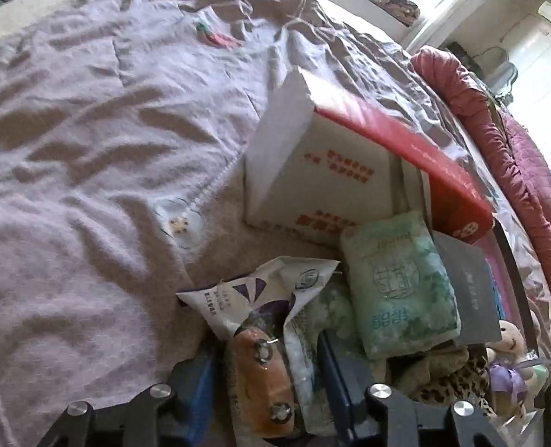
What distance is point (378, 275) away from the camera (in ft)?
0.439

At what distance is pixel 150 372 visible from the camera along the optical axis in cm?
9.2

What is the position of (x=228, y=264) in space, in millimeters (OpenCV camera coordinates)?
(-23, 20, 139)

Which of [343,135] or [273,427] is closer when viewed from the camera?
[273,427]

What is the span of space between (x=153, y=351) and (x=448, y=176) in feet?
0.624

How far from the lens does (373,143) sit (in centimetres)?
12.8

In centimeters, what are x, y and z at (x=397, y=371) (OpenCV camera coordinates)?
(7.5, 8.7, 14.5)

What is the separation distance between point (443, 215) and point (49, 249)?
0.217 metres

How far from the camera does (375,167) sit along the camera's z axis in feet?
0.441

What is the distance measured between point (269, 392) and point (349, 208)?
0.105 metres

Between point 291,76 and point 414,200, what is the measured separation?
100mm

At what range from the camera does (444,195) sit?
0.152 meters

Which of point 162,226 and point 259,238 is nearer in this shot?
point 162,226

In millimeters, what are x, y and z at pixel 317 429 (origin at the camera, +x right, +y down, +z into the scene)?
(16, 72, 81)

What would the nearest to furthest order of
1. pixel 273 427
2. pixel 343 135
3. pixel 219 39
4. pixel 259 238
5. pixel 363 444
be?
pixel 363 444 < pixel 273 427 < pixel 343 135 < pixel 259 238 < pixel 219 39

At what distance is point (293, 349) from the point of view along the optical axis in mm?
96

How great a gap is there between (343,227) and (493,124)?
1.068 meters

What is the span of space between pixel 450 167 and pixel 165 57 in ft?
0.843

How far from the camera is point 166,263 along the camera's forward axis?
0.394 ft

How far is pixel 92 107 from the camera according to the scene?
15.0 centimetres

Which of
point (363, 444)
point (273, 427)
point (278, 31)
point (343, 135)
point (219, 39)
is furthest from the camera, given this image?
point (278, 31)

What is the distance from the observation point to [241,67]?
28.2 centimetres

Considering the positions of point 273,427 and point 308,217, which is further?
point 308,217
